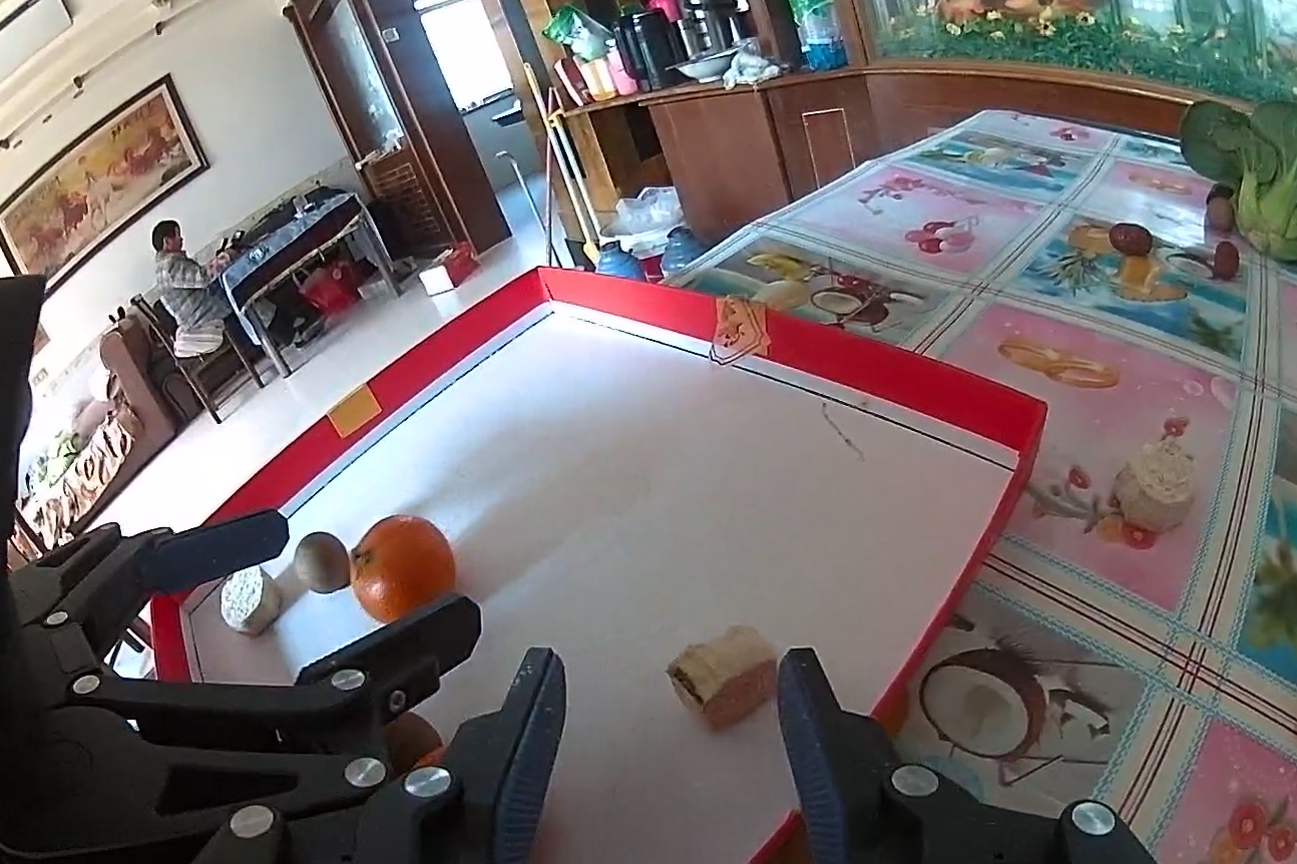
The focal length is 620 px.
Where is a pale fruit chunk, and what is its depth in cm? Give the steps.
Position in the image: (725, 678)
Edge pixels: (685, 704), (769, 644)
Apparent size = √((769 - 685)² + (704 - 644)²) = 103 px
True size ≈ 2.3 cm
Depth = focal length × true size / apparent size = 620 × 2.3 / 103 = 13.8 cm
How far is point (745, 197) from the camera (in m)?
1.423
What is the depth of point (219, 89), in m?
2.814
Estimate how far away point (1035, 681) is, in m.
0.129
